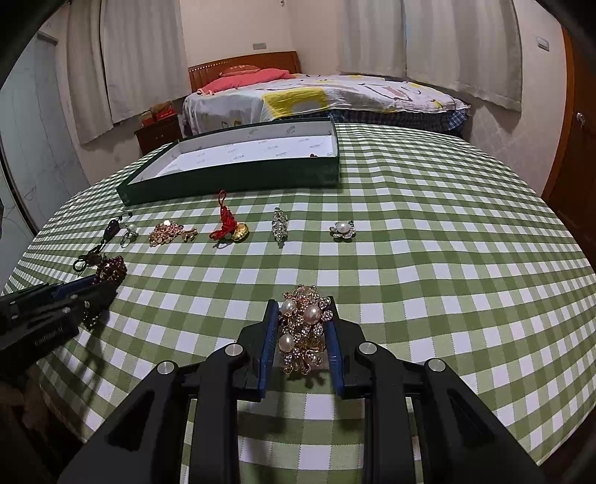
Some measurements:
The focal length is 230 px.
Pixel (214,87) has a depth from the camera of 164 cm.
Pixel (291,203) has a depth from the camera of 23 cm.
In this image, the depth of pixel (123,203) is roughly 28 cm.
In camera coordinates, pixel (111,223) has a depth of 22 cm.
